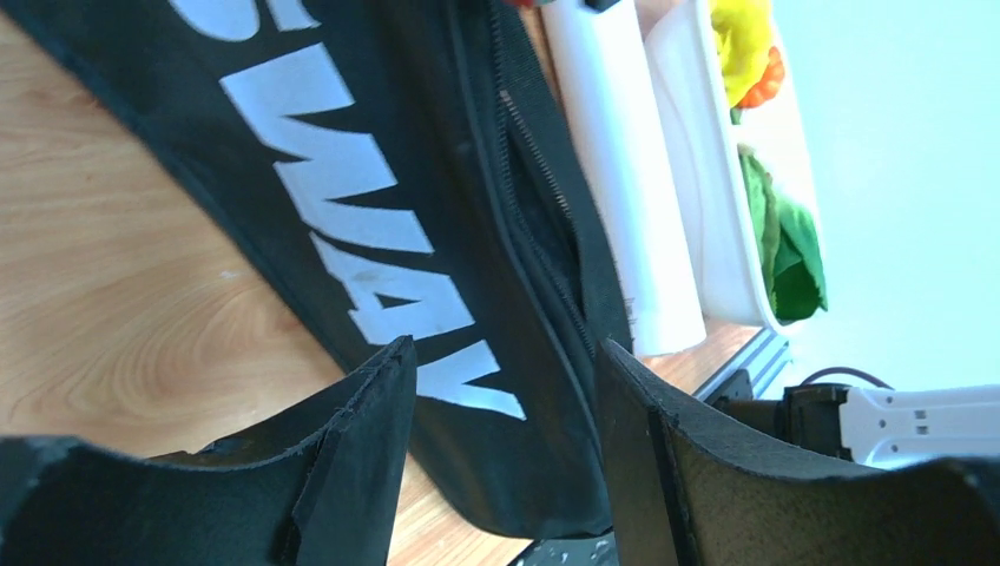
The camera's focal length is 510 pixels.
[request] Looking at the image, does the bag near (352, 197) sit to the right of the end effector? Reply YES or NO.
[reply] NO
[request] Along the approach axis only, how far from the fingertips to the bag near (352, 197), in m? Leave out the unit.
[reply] 0.054
